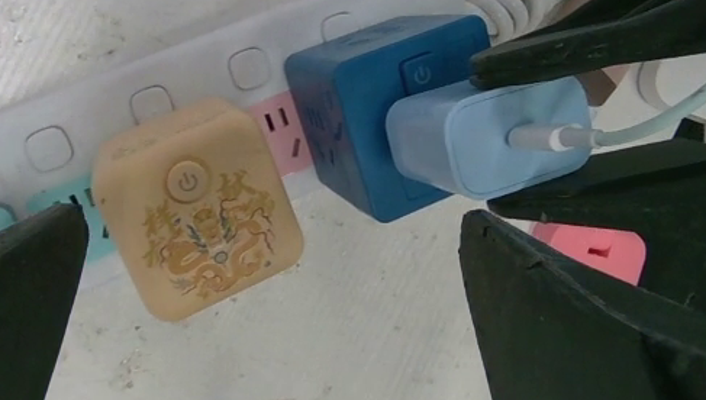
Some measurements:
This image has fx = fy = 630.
By my estimate, the point at [57, 276] is 13.0 centimeters from the camera.
Of the point at [542, 165] and the point at [54, 123], the one sitting further away is the point at [54, 123].
The z-distance from the camera to the point at [618, 121] is 36.0 centimeters.
In this image, the depth of the point at [632, 32] is roughly 14.6 centimeters.
The distance of the point at [54, 123] from the point at [57, 276] is about 11.7 centimeters.
Depth-wise, of the point at [206, 161] and the point at [228, 323], the nearer is the point at [206, 161].
The segment joining the point at [632, 32] and the point at [542, 165] has a length of 3.9 centimeters.
A string stretched from the point at [618, 121] to the point at [228, 323] would measure 23.8 centimeters.
